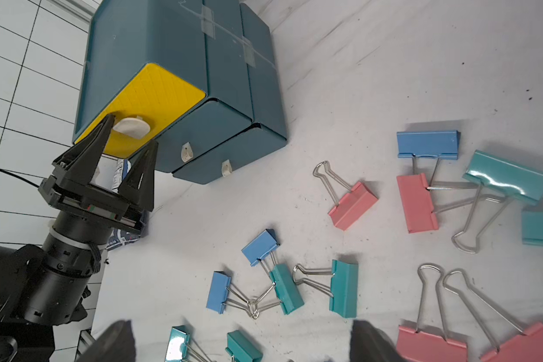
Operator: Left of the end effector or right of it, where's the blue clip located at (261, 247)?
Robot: right
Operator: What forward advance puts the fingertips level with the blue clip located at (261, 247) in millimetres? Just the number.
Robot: 246
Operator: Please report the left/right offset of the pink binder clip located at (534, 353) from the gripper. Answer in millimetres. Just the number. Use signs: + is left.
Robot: -208
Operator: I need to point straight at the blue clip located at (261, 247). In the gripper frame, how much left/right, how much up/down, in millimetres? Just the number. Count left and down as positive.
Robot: (-25, 173)
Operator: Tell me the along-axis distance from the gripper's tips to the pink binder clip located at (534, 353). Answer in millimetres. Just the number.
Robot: 71
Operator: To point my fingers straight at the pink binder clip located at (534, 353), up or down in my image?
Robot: down
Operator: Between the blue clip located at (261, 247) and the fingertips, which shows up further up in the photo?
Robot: the blue clip located at (261, 247)
